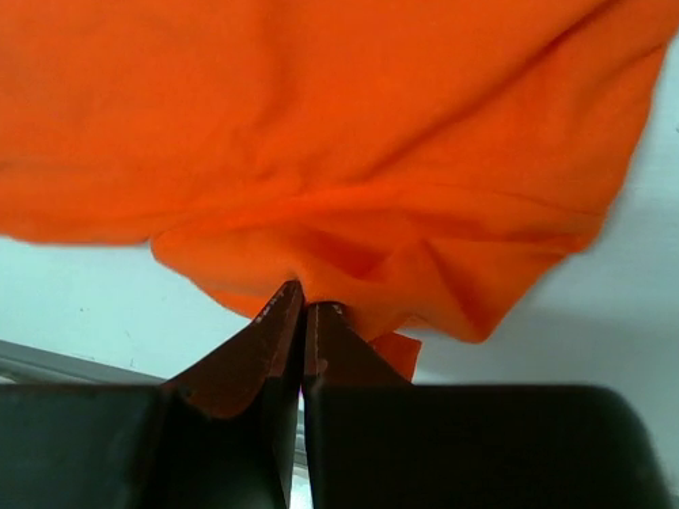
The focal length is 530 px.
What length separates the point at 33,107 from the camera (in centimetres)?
27.5

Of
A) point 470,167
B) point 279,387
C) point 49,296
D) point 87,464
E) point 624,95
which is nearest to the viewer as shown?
point 87,464

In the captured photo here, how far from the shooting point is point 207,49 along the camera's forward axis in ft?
0.720

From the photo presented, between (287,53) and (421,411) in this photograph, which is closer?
(421,411)

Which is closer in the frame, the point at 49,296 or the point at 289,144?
the point at 289,144

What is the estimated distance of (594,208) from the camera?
0.579 feet

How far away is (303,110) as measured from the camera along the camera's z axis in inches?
8.31

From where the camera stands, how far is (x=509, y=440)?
3.3 cm

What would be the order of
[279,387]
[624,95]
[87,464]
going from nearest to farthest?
[87,464]
[279,387]
[624,95]

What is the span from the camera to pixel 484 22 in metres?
0.172

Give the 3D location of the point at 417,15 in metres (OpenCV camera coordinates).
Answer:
(0.027, -0.083, 0.183)

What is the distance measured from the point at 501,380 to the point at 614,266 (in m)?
0.064

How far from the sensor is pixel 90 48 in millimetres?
248

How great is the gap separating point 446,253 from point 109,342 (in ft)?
0.745

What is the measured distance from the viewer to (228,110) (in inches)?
8.79

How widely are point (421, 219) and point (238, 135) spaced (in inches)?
3.37

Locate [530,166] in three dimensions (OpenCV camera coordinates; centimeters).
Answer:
(6.5, -3.0, 18.0)

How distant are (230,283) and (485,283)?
0.112 m

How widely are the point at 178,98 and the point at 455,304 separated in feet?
0.491

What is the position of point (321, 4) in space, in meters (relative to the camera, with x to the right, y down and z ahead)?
(-0.007, -0.094, 0.196)

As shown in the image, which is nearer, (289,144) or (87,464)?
(87,464)

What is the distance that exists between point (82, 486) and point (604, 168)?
0.583 feet

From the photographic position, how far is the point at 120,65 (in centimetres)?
24.4
